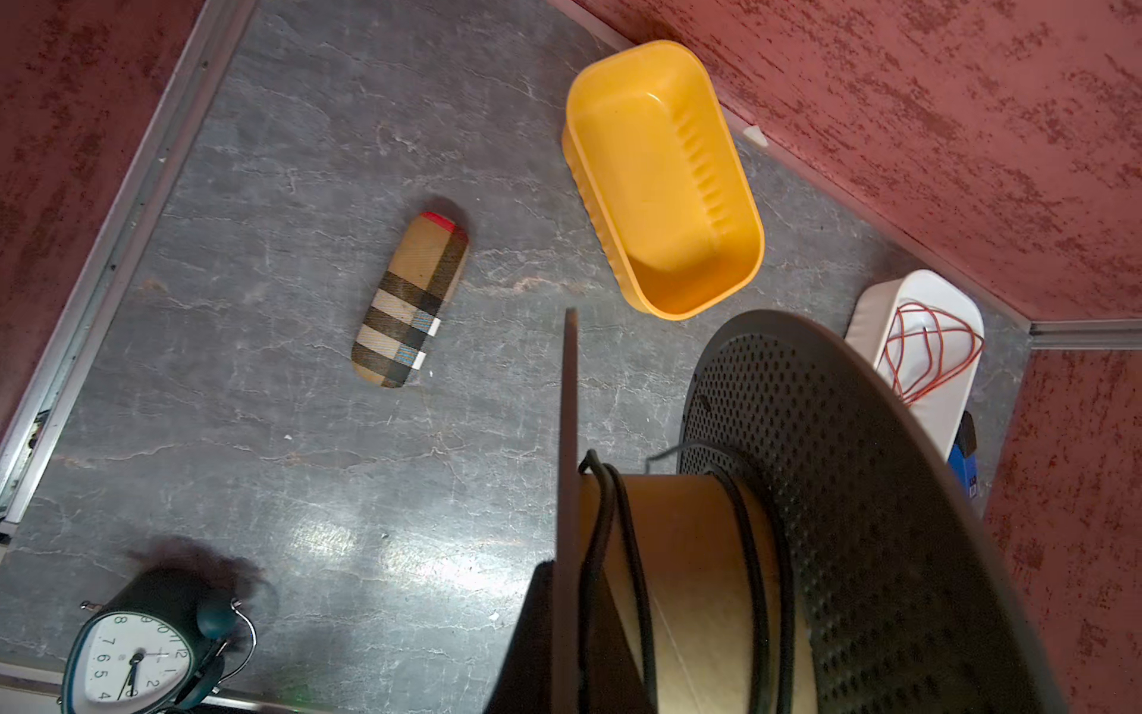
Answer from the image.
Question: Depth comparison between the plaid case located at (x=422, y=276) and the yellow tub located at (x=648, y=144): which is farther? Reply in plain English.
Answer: Measured from the camera, the farther of the plaid case located at (x=422, y=276) and the yellow tub located at (x=648, y=144) is the yellow tub.

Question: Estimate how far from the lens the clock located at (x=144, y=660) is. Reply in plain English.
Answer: The camera is separated from the clock located at (x=144, y=660) by 30.9 centimeters.

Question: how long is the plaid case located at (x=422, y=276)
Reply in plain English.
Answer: The length of the plaid case located at (x=422, y=276) is about 15.6 centimeters.

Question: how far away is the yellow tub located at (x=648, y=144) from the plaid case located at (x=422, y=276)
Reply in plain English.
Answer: The 3D distance between the plaid case located at (x=422, y=276) and the yellow tub located at (x=648, y=144) comes to 29.0 centimeters.

